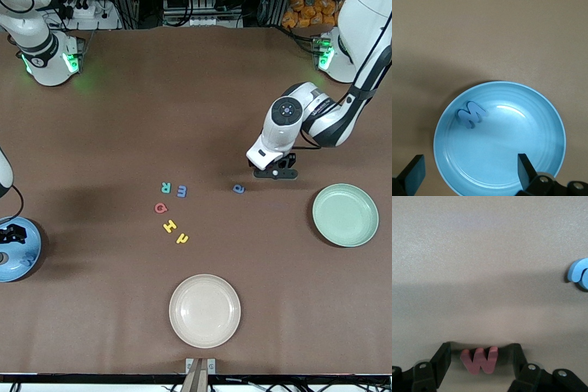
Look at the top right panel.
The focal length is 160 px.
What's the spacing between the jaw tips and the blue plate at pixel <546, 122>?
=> Estimated at 140 mm.
